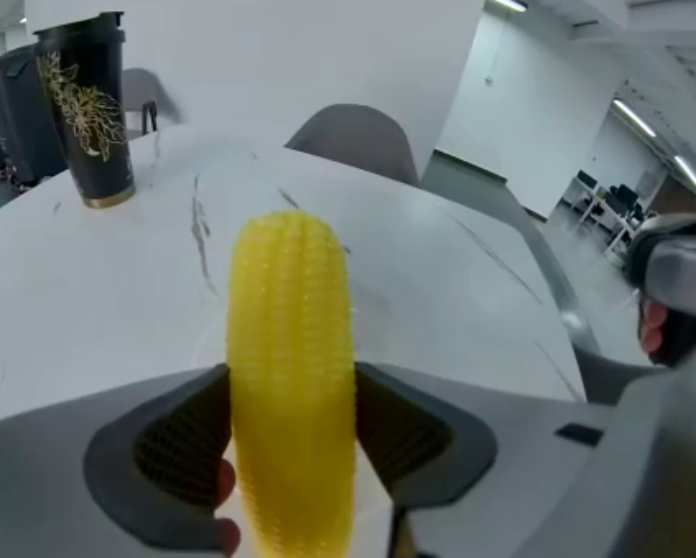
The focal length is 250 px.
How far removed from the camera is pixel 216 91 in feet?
3.199

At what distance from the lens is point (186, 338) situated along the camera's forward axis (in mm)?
138

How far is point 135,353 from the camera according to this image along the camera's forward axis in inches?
4.67

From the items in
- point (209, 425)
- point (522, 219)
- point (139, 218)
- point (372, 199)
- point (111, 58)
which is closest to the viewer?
point (209, 425)

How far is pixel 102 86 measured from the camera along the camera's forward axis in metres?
0.103

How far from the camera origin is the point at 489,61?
2338 mm

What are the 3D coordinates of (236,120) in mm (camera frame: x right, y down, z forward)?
(-585, -866, 1091)

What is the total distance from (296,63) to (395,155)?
78.1 cm

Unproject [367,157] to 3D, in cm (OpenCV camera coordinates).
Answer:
(6.1, -31.7, 61.4)

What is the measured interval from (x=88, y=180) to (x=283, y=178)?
236mm

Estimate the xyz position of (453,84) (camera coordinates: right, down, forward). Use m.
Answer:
(0.491, -0.794, 0.865)

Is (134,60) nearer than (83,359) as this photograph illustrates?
No

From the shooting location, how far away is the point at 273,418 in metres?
0.069

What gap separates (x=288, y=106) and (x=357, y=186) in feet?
3.344

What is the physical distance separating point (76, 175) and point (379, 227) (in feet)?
1.092

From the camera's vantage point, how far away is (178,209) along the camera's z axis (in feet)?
0.691

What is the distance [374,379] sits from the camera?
0.077 metres

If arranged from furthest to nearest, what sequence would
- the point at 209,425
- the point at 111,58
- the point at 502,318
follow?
the point at 502,318
the point at 111,58
the point at 209,425

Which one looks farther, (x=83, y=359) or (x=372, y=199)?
(x=372, y=199)

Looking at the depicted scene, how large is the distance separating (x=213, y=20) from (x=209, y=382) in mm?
1557

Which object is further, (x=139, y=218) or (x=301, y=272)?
(x=139, y=218)

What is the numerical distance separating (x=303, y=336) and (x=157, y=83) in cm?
183.3

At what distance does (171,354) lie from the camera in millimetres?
128
